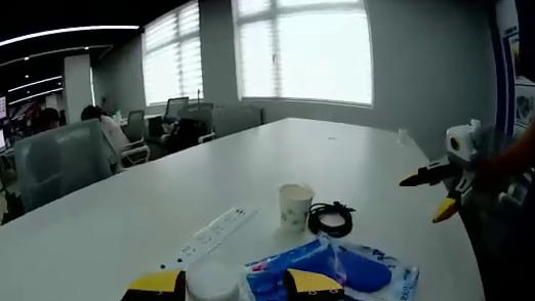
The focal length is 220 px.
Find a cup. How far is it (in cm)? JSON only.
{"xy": [295, 206], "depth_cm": 41.0}
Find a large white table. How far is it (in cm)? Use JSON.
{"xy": [80, 249], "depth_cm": 37.9}
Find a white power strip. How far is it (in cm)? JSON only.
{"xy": [213, 233], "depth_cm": 43.9}
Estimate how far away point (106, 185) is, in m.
0.70
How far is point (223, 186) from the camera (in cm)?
63.2
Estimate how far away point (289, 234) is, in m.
0.42
